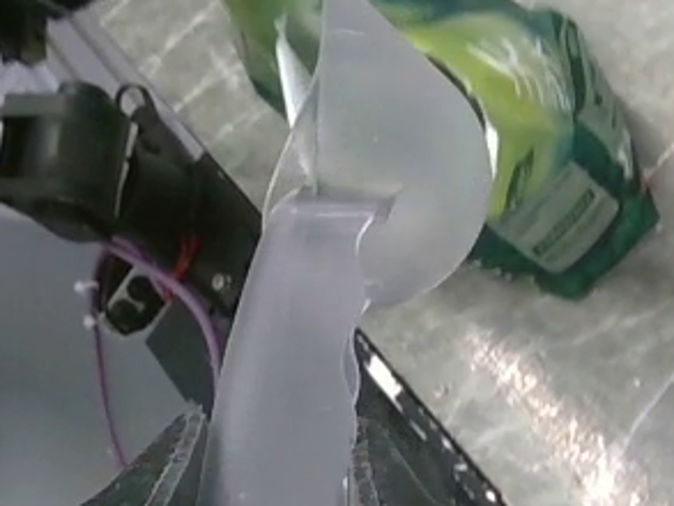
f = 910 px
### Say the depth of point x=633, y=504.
16.8 in

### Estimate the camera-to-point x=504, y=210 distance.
15.7 in

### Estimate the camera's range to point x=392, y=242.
7.3 in

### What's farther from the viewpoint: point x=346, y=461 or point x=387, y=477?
Point x=346, y=461

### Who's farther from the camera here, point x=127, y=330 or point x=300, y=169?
Point x=127, y=330

